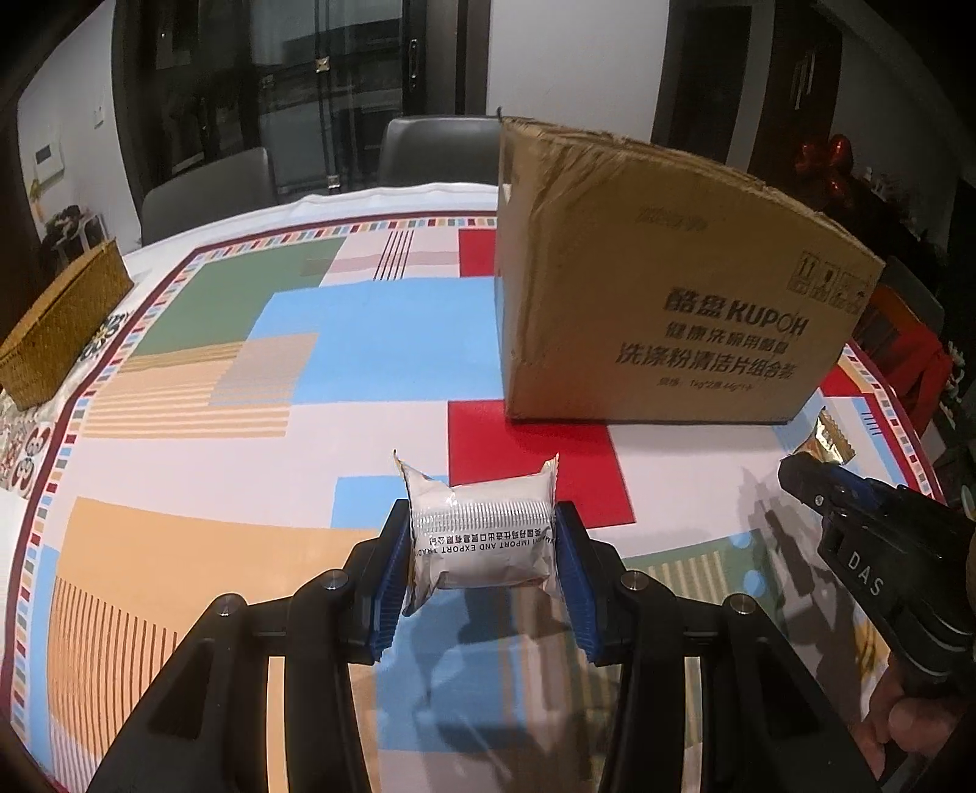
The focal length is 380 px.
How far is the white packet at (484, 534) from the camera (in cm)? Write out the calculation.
Physical span ≈ 4.0 cm
Endpoints: (411, 534), (552, 535)
Apparent span = √((552 − 411)² + (535 − 534)²) = 141 px
Depth = focal length × physical span ÷ apparent span = 380 × 4.0 ÷ 141 = 10.8 cm
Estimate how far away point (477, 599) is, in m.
0.154
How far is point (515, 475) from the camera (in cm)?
19.7
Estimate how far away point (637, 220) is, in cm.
12.3
